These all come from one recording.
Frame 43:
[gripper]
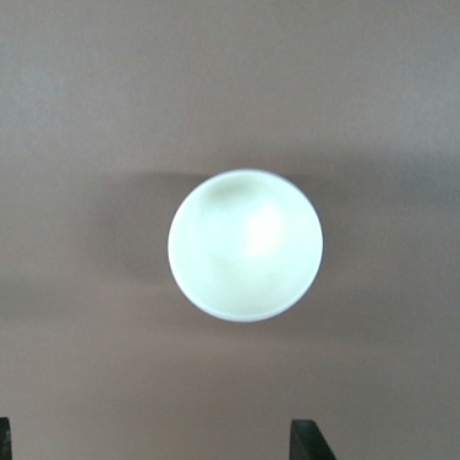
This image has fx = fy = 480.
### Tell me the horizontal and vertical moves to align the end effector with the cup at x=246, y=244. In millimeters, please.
right by 53 mm and up by 63 mm

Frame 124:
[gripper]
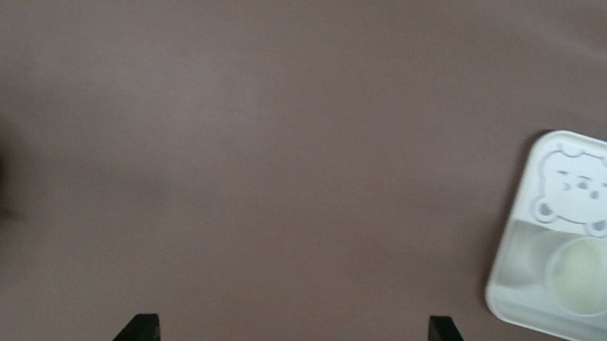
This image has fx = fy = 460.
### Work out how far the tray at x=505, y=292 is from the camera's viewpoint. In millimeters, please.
503 mm

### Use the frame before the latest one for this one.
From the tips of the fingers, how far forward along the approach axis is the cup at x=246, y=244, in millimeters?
148 mm

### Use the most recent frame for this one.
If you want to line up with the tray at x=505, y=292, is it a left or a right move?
right

